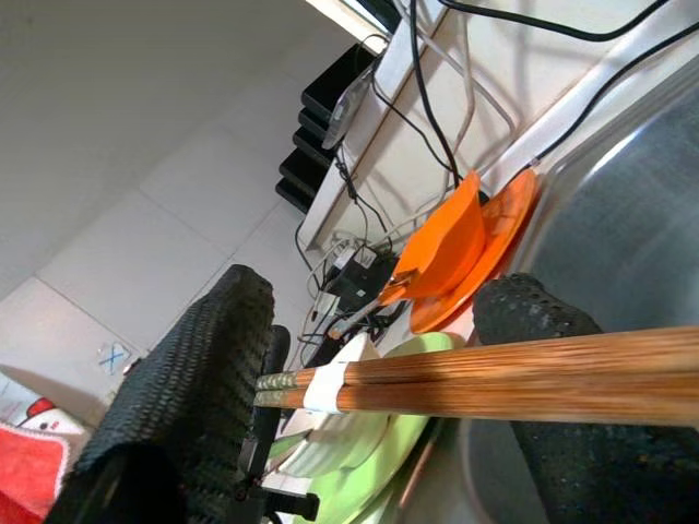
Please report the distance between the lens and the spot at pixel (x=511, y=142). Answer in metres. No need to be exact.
The camera sees the spot at pixel (x=511, y=142) at a depth of 0.57 metres.

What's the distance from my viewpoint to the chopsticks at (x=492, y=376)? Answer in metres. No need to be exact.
The chopsticks at (x=492, y=376) lies at roughly 0.08 metres from the camera.

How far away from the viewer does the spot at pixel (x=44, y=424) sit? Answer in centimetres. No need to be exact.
In camera coordinates, the spot at pixel (x=44, y=424) has a depth of 78 centimetres.

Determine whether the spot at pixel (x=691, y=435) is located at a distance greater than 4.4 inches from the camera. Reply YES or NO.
NO

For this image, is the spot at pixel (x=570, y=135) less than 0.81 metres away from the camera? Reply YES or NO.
YES

